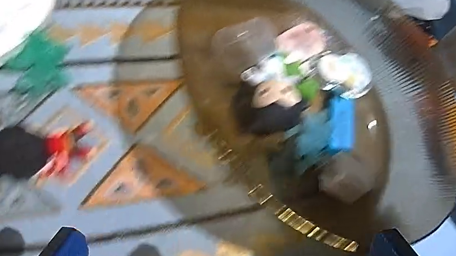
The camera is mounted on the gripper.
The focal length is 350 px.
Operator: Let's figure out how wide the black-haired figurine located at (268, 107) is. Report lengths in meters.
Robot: 0.054 m
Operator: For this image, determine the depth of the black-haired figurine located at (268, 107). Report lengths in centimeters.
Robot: 24.7 cm
